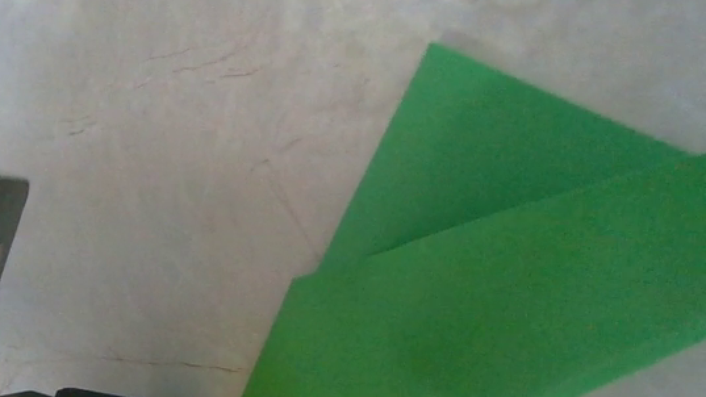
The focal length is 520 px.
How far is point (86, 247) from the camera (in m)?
0.183
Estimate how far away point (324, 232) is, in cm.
13.0
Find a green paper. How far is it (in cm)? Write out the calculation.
Location: (433, 343)
Edge pixels: (337, 232), (642, 365)
Span in pixels = sqrt((642 - 337)^2 + (365 - 232)^2) = 333 px
Physical span: about 6.7 cm
Depth = focal length * physical span / span in pixels = 520 * 6.7 / 333 = 10.5 cm
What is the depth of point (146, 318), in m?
0.170
